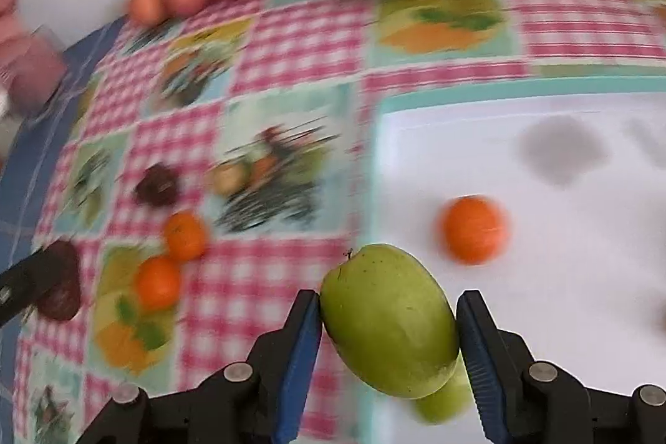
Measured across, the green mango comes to 0.038 m.
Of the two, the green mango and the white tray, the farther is the white tray.
